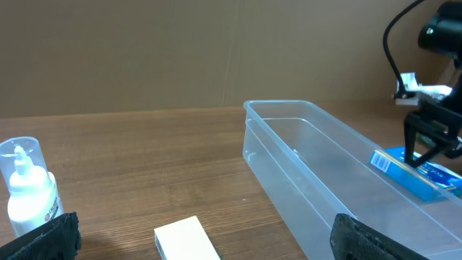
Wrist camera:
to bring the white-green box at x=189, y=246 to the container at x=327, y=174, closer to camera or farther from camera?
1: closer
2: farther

2: farther

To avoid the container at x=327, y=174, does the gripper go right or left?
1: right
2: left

2: left

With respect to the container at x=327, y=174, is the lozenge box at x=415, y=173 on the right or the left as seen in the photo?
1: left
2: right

2: right

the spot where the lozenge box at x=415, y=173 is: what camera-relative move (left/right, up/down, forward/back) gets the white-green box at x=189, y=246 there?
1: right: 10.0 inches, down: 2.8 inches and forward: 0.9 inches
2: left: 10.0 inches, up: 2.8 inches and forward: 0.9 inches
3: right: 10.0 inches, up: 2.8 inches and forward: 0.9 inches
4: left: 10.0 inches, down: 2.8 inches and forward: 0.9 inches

3: right: 10.0 inches, up: 2.8 inches and forward: 0.9 inches

